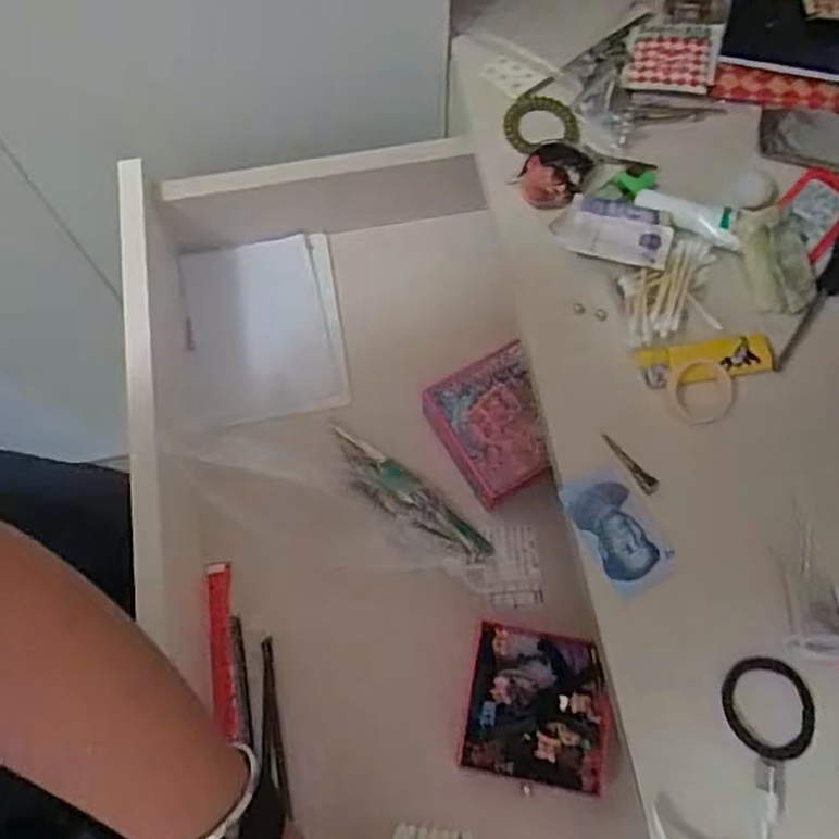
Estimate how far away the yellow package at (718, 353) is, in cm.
45.5
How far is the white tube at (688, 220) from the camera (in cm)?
48.6
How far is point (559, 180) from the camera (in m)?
0.50
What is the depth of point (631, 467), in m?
0.44
